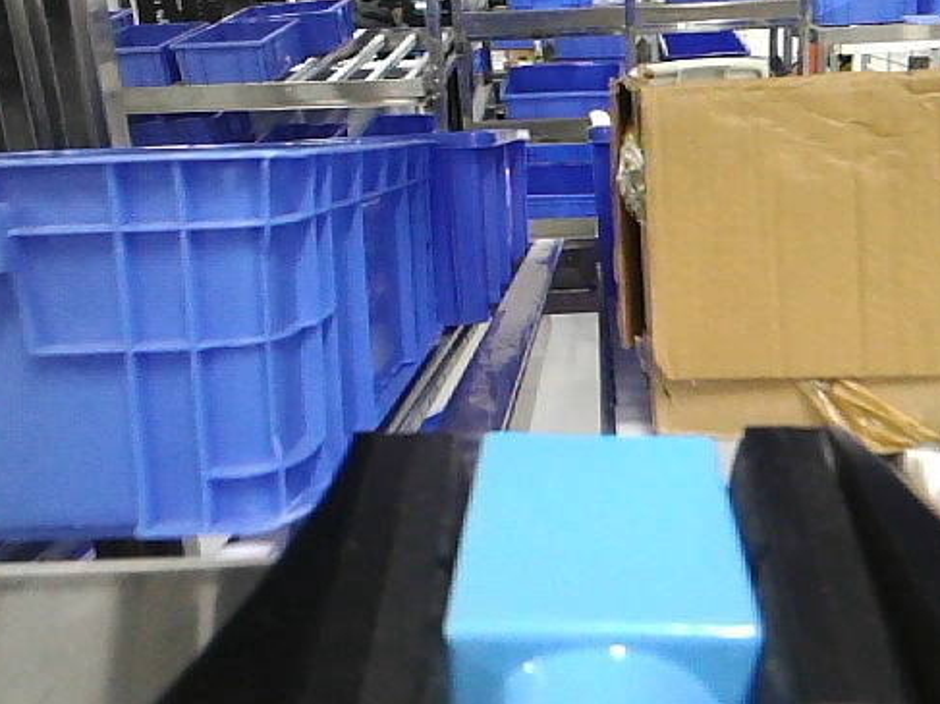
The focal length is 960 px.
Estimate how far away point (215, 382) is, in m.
0.382
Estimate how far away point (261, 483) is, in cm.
39.2
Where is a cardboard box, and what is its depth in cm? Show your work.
Location: (904, 236)
Edges: (913, 74), (913, 442)
Apparent span = 442 - 74 = 368 px
Actual span ≈ 18.0 cm
Depth = focal length * actual span / apparent span = 960 * 18.0 / 368 = 47.0 cm
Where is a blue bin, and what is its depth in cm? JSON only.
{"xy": [192, 332], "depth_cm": 37.2}
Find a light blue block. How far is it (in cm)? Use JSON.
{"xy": [599, 550], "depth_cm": 9.2}
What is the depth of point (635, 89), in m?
0.474
